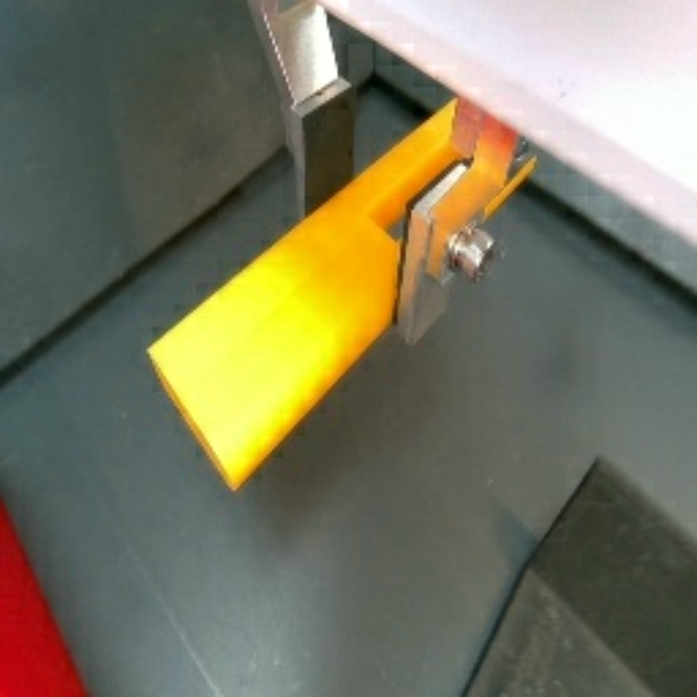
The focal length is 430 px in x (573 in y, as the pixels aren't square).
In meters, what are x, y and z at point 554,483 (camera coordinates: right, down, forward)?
(0.092, 0.043, 0.182)

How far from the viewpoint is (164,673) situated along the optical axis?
0.15 meters

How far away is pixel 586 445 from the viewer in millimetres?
190

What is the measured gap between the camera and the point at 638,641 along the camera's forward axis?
5.70 inches

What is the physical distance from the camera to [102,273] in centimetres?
21.0

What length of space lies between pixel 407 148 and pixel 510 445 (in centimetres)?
10.7

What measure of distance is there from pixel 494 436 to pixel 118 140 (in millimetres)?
210

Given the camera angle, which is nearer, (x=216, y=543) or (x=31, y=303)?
(x=216, y=543)

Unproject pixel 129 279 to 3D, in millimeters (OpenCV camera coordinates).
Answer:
(-112, -29, 224)

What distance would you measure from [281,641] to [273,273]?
10.0cm

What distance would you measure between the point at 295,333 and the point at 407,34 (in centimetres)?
7.0

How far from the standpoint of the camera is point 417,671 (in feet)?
0.50

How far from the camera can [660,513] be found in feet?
0.46

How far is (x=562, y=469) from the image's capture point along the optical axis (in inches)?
7.29

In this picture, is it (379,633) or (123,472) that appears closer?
(379,633)

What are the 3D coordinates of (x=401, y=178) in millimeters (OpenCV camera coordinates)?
(24, -51, 168)

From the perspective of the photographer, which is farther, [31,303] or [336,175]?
[31,303]

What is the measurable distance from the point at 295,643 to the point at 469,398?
10.9 centimetres

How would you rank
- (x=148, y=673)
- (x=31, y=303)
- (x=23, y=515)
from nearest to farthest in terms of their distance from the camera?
(x=148, y=673), (x=23, y=515), (x=31, y=303)

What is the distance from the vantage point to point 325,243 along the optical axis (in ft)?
0.48

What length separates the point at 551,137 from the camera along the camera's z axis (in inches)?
2.67

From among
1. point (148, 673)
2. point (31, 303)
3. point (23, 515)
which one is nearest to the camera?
point (148, 673)

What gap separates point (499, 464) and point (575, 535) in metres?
0.04
